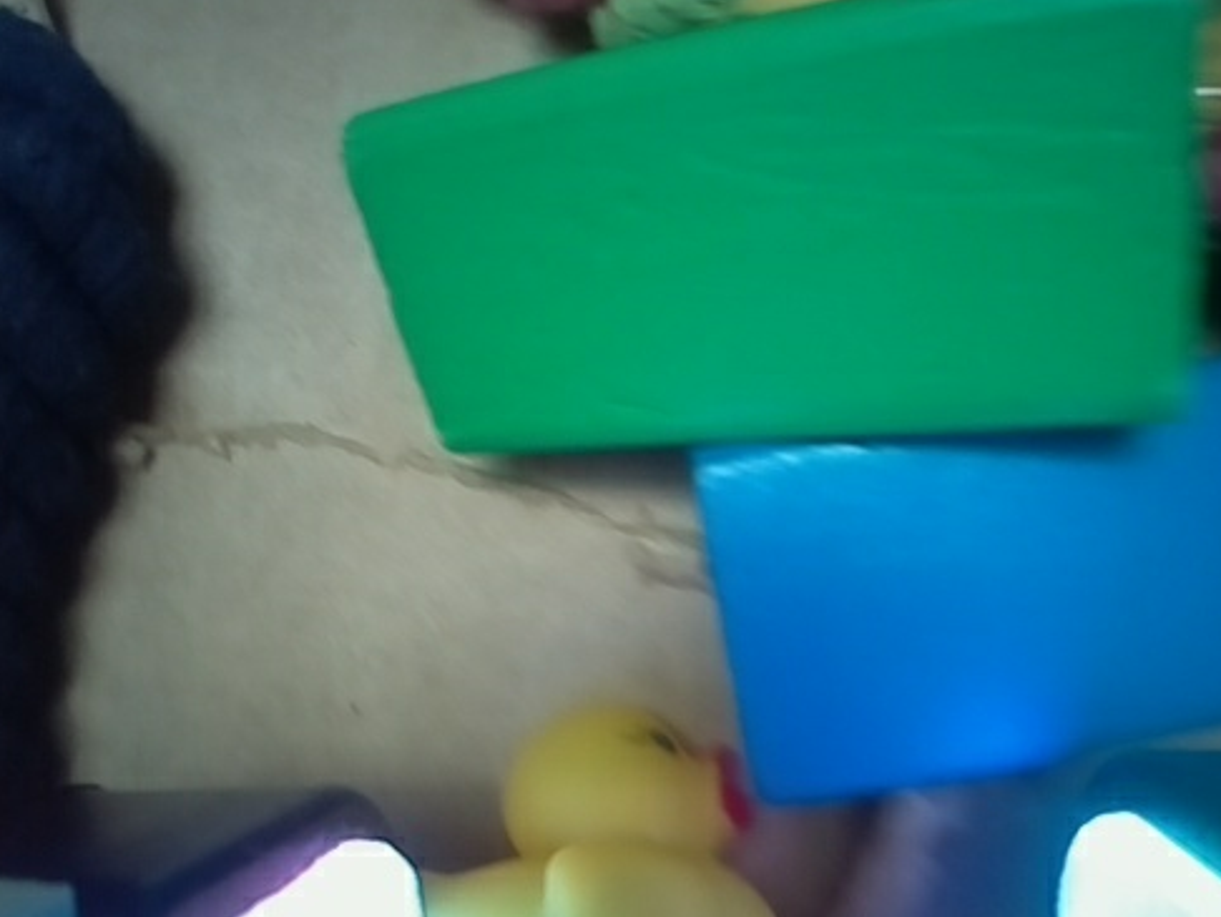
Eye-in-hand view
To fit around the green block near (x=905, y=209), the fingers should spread 3.1cm.
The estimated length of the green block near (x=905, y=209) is 6.5cm.
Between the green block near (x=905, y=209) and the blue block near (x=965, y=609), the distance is 3.2cm.
